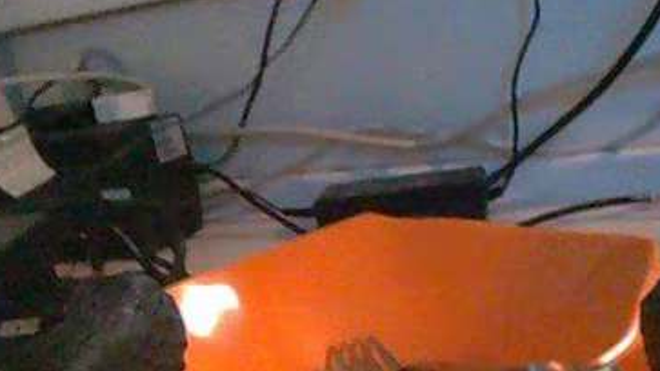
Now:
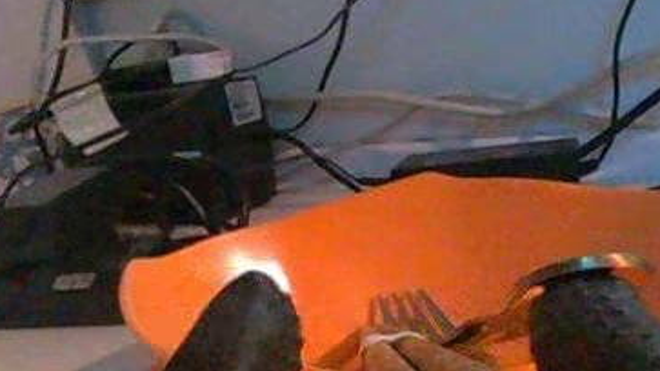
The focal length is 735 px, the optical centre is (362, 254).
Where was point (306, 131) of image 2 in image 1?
[229, 164]
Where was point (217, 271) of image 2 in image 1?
hidden
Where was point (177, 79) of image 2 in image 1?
[101, 118]
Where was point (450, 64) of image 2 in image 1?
[364, 100]
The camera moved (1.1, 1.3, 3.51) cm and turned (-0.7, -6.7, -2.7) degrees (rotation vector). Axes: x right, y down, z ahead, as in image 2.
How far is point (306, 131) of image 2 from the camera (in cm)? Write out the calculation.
In image 1: (229, 164)
Lens distortion: small
With the camera's turn undone = (229, 164) rotated by (0.7, 6.7, 2.7) degrees = (321, 152)
Parallax in y = 152 - 131 = 21 px
Pixels from centre = 152 - 254 = -102 px
Depth = (focal length * move down - pixels from centre * move ahead) / parallax = (735 * 1.3 - (-102) * 3.51) / 21 = (955.5 - (-358.02)) / 21 = 1313.52 / 21 = 62.5 cm
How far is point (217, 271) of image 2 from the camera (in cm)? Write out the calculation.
In image 1: hidden, so can't triangulate
Estimated depth ~ 27.8 cm
